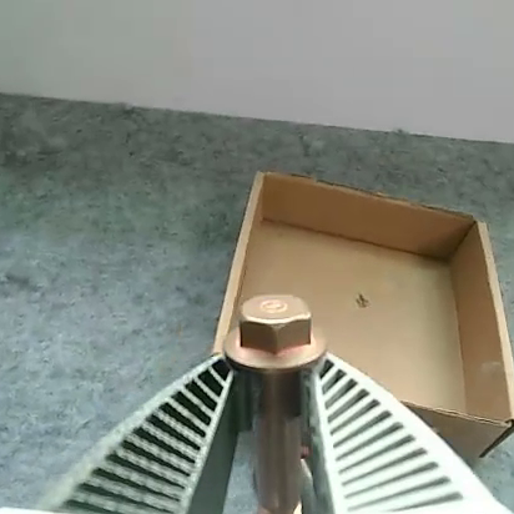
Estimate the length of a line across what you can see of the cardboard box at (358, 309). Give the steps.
True span ≈ 15.6 cm
Edges: (228, 277), (510, 347)
Span in the image = √((510 − 228)² + (347 − 277)²) = 291 px
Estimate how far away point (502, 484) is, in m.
0.29
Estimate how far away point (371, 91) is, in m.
0.49
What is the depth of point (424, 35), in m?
0.46
